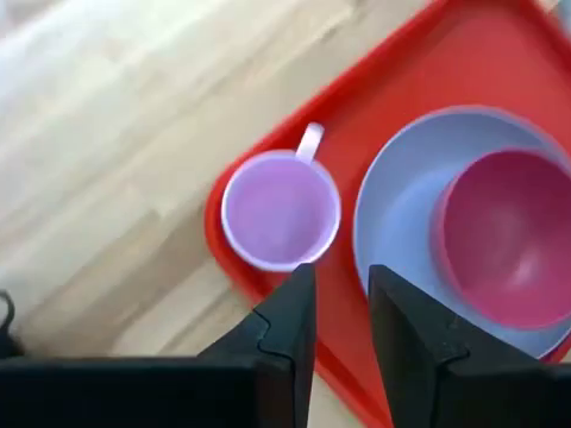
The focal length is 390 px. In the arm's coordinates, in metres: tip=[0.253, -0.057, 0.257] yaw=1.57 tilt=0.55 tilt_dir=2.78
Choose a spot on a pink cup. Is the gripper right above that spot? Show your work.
Pink cup: at (280, 207)
Going straight down, the gripper lands at: (266, 281)
Gap right in the picture ≈ 0.003 m
Gap up in the picture ≈ 0.057 m
Picture right, in the arm's axes = (cos(yaw), sin(yaw)) = (cos(1.57), sin(1.57)) = (0.001, 1.000)
Picture up, in the arm's axes = (-sin(yaw), cos(yaw)) = (-1.000, 0.001)
Move = gap right · picture right + gap up · picture up = 0.003 · (0.001, 1.000) + 0.057 · (-1.000, 0.001) = (-0.057, 0.003) m
Target = tip + move = (0.253, -0.057) + (-0.057, 0.003) = (0.196, -0.054) m
Distance to move = √((-0.057)² + 0.003²) = 0.057 m
Lined up (within 0.02 m)? 0.057 ≥ 0.02, so no
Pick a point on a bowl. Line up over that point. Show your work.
Bowl: at (515, 233)
Going straight down, the gripper lands at: (266, 281)
Gap right in the picture ≈ 0.239 m
Gap up in the picture ≈ 0.045 m
Picture right, in the arm's axes = (cos(yaw), sin(yaw)) = (cos(1.57), sin(1.57)) = (0.001, 1.000)
Picture up, in the arm's axes = (-sin(yaw), cos(yaw)) = (-1.000, 0.001)
Move = gap right · picture right + gap up · picture up = 0.239 · (0.001, 1.000) + 0.045 · (-1.000, 0.001) = (-0.045, 0.239) m
Target = tip + move = (0.253, -0.057) + (-0.045, 0.239) = (0.208, 0.182) m
Distance to move = √((-0.045)² + 0.239²) = 0.243 m
Already lined up (within 0.02 m)? 0.243 ≥ 0.02, so no
